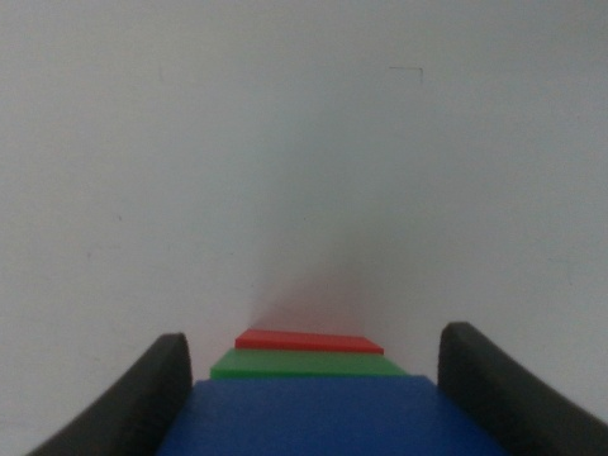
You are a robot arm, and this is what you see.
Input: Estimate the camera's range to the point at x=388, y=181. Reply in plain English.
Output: 249mm, roughly.
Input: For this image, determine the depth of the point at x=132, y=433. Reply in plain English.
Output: Depth: 84mm.
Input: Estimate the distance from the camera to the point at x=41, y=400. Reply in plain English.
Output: Looks like 239mm.
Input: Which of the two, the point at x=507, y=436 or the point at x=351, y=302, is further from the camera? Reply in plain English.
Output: That would be the point at x=351, y=302.
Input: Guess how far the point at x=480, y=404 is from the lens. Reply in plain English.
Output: Roughly 95mm from the viewpoint.
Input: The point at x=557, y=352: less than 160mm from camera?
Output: no
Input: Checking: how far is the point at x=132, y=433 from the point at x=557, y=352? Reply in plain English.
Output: My estimate is 204mm.
